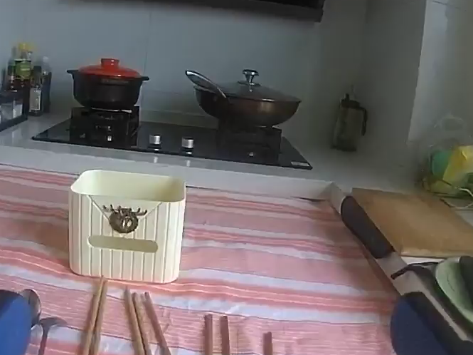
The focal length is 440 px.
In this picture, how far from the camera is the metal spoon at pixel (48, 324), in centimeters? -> About 47.4 centimeters.
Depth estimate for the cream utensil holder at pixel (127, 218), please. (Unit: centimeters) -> Somewhere near 58.2 centimeters.
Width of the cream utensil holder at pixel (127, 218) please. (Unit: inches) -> Approximately 6.3 inches.
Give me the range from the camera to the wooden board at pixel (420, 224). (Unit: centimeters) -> Close to 73.7 centimeters.
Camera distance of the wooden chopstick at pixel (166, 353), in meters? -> About 0.459 meters.
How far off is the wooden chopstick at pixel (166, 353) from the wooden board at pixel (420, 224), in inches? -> 20.8 inches or so.
